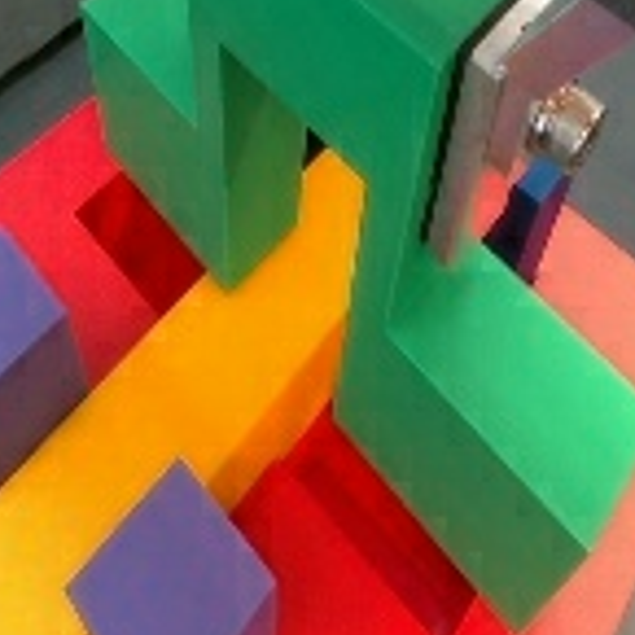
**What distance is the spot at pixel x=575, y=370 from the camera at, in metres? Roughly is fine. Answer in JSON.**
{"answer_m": 0.15}

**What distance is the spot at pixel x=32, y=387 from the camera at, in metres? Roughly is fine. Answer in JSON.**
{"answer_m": 0.17}

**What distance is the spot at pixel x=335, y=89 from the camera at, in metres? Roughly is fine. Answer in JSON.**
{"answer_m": 0.12}

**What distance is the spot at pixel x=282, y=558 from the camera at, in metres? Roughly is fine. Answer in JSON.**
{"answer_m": 0.20}

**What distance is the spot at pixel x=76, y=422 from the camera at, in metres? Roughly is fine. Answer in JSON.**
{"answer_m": 0.18}

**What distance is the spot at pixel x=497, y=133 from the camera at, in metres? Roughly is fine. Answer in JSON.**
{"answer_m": 0.11}

